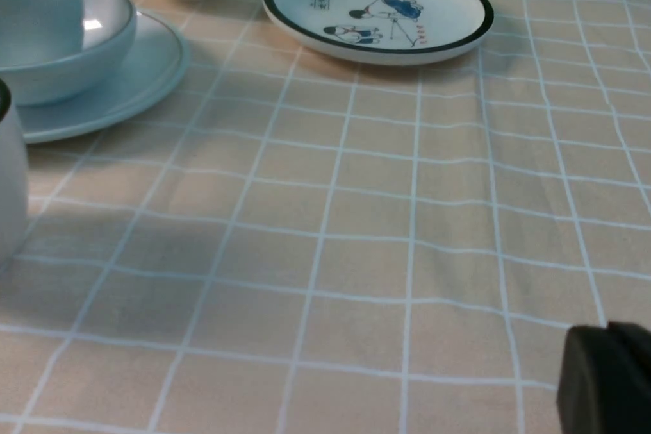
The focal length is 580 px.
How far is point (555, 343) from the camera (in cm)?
27.2
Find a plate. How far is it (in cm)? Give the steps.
Location: (373, 19)
Edges: (272, 20), (492, 20)
Size in the image = 492 - 272 = 220 px
Physical size ~ 17.4 cm
Distance = focal length * physical size / size in the image = 580 * 17.4 / 220 = 45.9 cm
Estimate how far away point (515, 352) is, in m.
0.27
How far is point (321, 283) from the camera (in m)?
0.28
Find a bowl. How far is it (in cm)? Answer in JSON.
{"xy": [49, 82], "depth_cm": 32.0}
